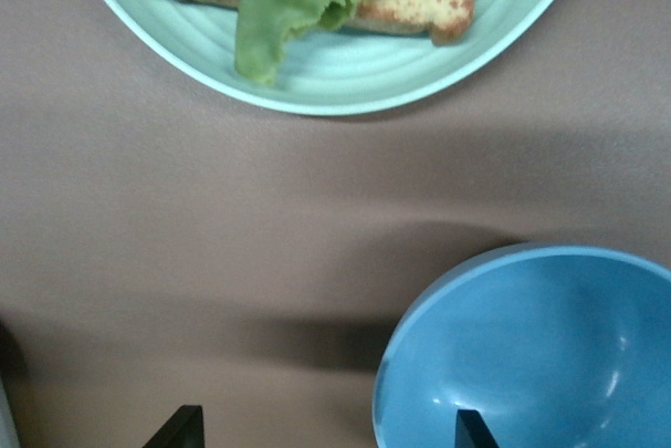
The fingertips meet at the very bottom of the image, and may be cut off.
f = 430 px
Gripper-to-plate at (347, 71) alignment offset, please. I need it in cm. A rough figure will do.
1 centimetre to the right; 14 centimetres up.
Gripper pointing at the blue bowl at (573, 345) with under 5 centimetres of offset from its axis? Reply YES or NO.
NO.
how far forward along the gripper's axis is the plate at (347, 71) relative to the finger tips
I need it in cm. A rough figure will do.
2 centimetres.
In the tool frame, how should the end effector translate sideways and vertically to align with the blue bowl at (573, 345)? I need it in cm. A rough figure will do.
Move the gripper 12 centimetres right and 2 centimetres up.
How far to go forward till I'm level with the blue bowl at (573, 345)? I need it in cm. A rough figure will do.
5 centimetres.
